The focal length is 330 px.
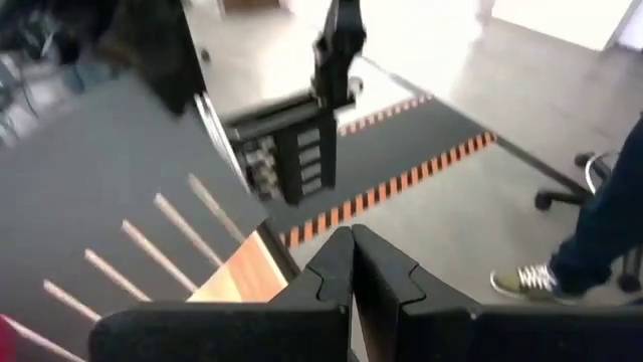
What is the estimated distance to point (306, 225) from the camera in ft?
4.457

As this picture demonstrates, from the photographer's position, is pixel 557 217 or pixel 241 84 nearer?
pixel 557 217

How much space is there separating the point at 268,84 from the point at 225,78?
314mm

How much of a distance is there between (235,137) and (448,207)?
1.160m

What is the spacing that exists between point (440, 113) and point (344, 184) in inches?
32.43

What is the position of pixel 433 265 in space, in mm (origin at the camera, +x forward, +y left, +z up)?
(1226, -415, -311)

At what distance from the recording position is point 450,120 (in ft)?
6.108

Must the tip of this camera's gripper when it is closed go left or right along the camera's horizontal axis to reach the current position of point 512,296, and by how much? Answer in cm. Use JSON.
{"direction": "right", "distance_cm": 64.8}

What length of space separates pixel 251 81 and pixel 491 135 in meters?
1.510

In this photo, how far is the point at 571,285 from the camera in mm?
1010

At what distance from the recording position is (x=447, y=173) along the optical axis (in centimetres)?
156.4

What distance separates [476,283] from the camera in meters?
1.173

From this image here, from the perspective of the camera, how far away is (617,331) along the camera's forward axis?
1.37 inches

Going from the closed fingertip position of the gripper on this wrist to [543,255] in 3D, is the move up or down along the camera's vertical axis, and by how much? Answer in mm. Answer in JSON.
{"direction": "down", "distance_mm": 259}

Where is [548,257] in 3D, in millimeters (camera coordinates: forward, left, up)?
(1228, -856, -283)

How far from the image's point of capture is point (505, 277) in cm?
116.3

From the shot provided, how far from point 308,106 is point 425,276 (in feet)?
1.718

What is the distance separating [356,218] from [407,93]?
1075mm

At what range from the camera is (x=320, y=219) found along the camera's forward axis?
1.380m

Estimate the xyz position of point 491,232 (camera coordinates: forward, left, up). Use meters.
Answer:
(1.320, -0.686, -0.201)

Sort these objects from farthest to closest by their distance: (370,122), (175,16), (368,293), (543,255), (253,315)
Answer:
(370,122) > (543,255) > (175,16) > (368,293) > (253,315)

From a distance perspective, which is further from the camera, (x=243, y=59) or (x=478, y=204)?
(x=243, y=59)

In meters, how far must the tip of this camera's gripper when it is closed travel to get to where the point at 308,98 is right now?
0.501

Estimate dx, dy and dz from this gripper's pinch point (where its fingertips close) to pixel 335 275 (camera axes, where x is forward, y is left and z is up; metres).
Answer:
(-0.041, 0.008, 0.000)

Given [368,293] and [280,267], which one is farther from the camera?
[280,267]

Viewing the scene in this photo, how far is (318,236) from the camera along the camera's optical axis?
1.320 meters

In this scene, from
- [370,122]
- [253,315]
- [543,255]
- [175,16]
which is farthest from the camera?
[370,122]
